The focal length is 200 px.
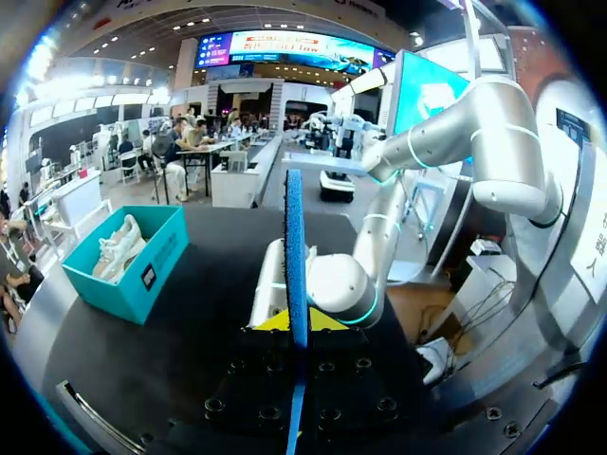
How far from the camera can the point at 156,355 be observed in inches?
11.07

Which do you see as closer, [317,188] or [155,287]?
[155,287]

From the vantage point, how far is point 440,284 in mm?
1594

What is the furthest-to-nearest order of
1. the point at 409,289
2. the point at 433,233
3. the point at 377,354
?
the point at 433,233 → the point at 409,289 → the point at 377,354

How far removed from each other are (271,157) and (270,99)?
9.552 ft

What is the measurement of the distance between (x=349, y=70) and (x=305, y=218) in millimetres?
5993

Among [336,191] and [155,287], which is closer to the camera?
[155,287]

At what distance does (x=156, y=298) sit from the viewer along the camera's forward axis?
410 millimetres

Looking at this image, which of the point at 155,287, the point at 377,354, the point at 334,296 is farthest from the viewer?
the point at 155,287

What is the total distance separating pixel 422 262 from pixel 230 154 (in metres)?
2.62

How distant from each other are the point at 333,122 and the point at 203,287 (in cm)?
269.9

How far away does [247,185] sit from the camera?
7.865 ft

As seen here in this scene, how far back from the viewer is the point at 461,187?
4.423ft

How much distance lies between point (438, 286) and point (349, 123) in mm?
2356

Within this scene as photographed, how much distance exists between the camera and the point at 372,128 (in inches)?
101.19

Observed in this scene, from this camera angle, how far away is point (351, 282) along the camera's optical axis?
303 mm

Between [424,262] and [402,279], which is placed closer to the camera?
[402,279]

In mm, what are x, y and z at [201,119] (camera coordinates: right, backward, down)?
(-1812, -2880, -2026)

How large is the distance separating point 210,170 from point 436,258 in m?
3.29

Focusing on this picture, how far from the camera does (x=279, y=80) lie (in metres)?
4.68

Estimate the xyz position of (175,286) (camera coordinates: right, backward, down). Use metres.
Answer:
(-0.349, -0.463, 0.151)

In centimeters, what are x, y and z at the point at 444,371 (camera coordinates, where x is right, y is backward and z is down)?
(70.5, -62.0, 68.9)

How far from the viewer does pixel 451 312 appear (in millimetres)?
905
